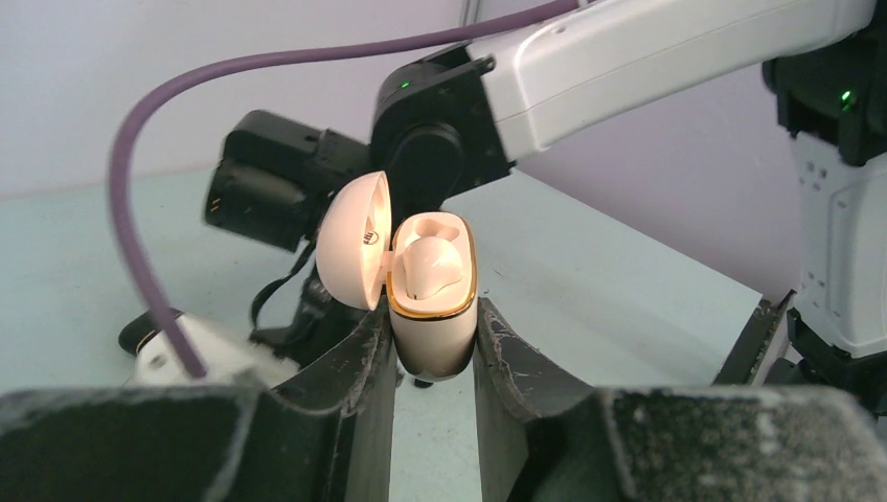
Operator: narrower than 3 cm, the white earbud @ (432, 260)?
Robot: yes
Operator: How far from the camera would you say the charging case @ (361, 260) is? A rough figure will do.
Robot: 0.10 m
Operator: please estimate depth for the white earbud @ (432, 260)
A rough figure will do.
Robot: 0.11 m
